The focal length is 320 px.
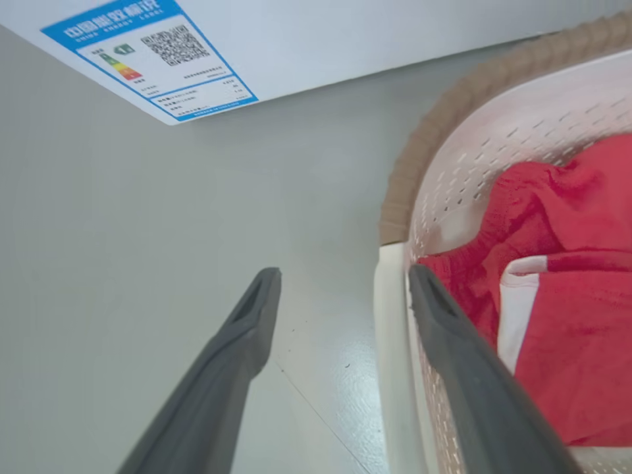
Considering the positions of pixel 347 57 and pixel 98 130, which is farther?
pixel 98 130

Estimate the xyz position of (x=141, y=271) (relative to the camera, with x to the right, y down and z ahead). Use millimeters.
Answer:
(-158, 31, 307)

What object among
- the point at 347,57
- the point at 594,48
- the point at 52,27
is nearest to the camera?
the point at 594,48

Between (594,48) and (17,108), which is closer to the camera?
(594,48)

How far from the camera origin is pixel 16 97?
35.1cm

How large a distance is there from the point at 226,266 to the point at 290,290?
60 mm

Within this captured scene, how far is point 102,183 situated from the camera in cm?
31.9

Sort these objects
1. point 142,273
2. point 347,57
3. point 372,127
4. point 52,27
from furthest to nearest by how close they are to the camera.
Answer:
point 142,273
point 372,127
point 347,57
point 52,27

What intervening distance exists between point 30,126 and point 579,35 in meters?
0.462

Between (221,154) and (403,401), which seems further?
(221,154)

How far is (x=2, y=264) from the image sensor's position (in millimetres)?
355

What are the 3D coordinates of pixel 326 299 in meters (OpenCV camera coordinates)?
(0.008, 0.050, 0.261)

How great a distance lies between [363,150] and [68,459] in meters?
0.412

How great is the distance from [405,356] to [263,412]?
0.709 feet

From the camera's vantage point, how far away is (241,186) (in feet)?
0.918

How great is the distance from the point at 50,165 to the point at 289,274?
0.274 m

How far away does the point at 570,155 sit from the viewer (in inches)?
6.62

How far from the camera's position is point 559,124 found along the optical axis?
0.141m

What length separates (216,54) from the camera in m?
0.191

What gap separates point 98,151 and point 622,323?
42.2cm

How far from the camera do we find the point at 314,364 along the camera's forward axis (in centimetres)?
26.3

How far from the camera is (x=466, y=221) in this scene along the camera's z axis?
220 mm

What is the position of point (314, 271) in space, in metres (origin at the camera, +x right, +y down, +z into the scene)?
(-0.002, 0.028, 0.263)
